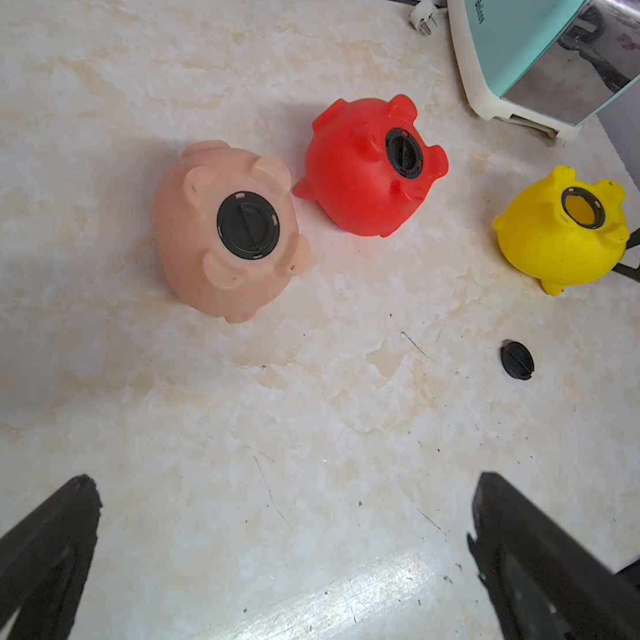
<question>Forward distance along the gripper's pointing direction, fingertips to the yellow piggy bank seen at (562, 230) (inches)? Round it. Leave out the unit.</question>
<answer>11</answer>
<question>To get the tool pointing straight at the red piggy bank seen at (372, 167), which way do I go and by how much (inches)? Round it. Leave out the unit. Positive means left and down.</question>
<answer>(-3, -1)</answer>
<question>Camera-to-red piggy bank seen at (372, 167) range (inches)? Round it. Leave out the unit.</question>
<answer>12</answer>
<question>How far laterally do the gripper fingers have to travel to be aligned with the yellow piggy bank seen at (562, 230) (inches)? Round it. Leave out the unit. Use signs: + is left.</question>
<answer>-11</answer>
